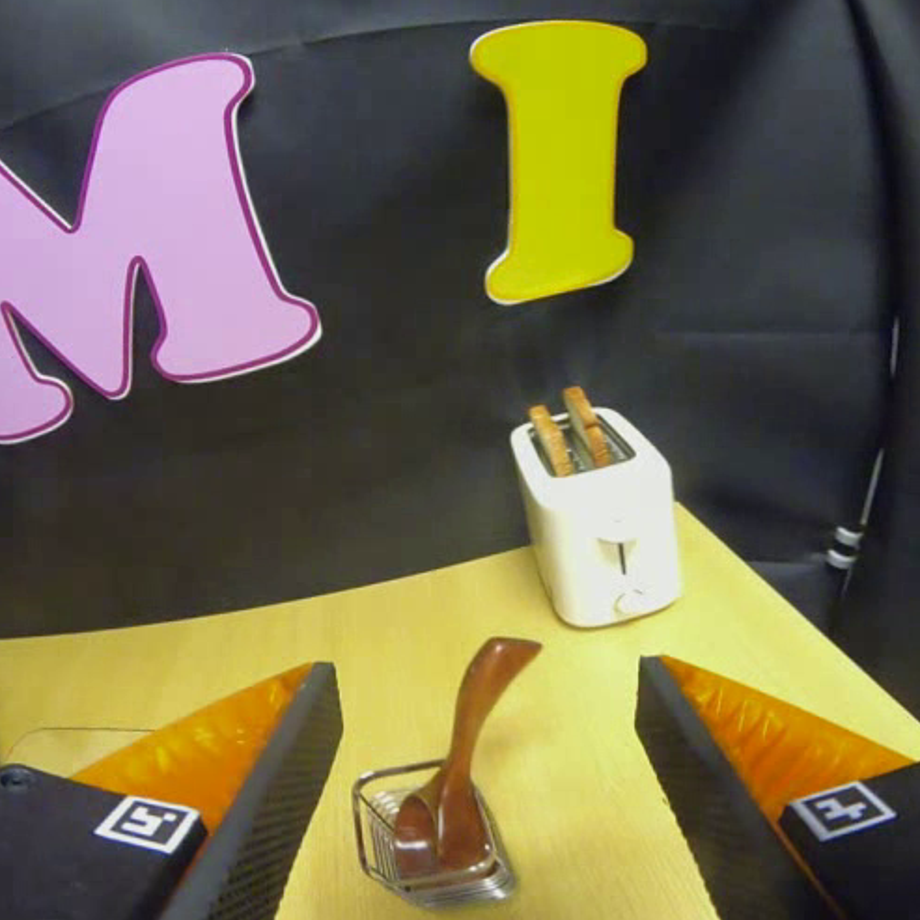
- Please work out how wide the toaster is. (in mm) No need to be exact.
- Somewhere near 128 mm.
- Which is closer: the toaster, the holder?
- The holder.
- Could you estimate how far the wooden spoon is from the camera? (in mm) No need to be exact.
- It's about 298 mm away.
